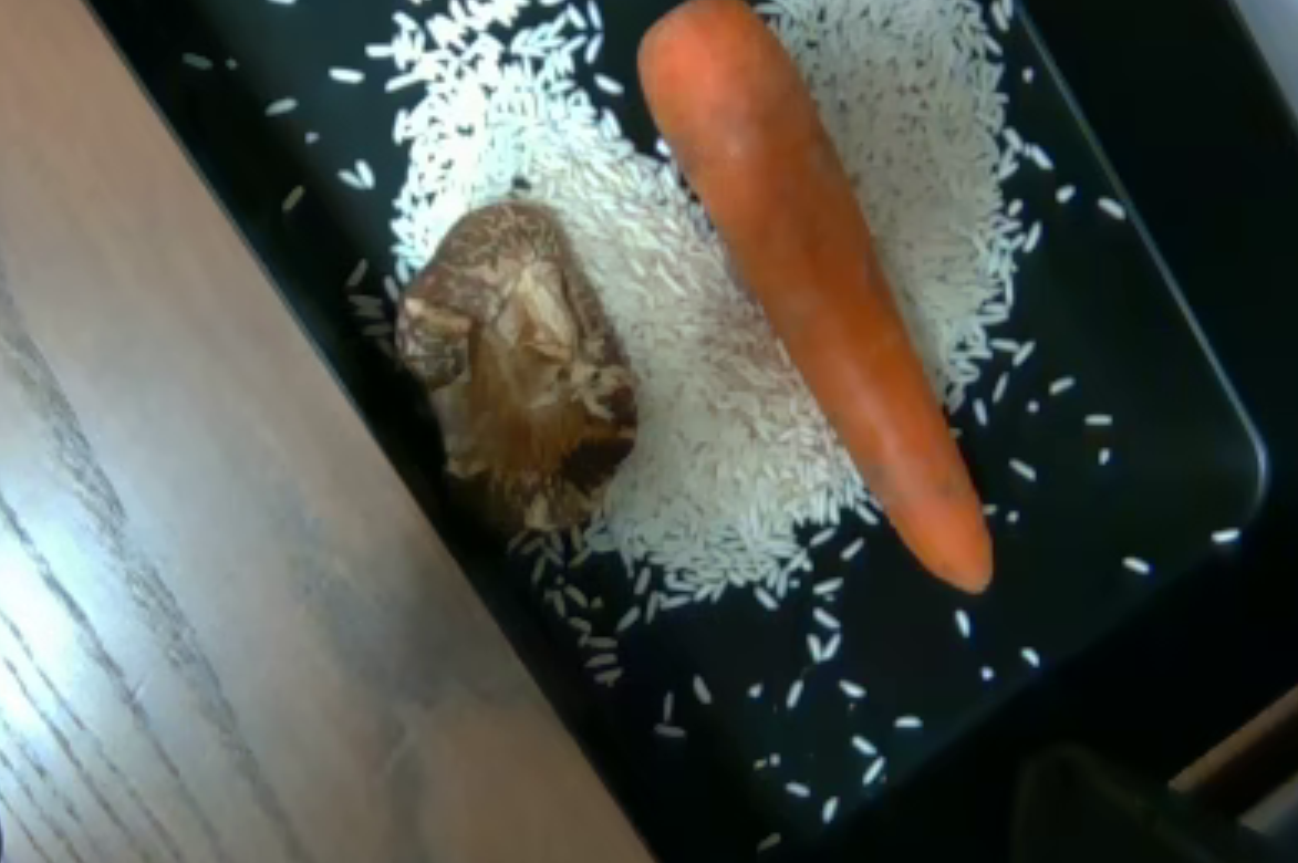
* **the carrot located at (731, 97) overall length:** 0.14 metres
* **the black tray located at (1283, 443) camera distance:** 0.25 metres
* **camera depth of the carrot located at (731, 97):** 0.21 metres
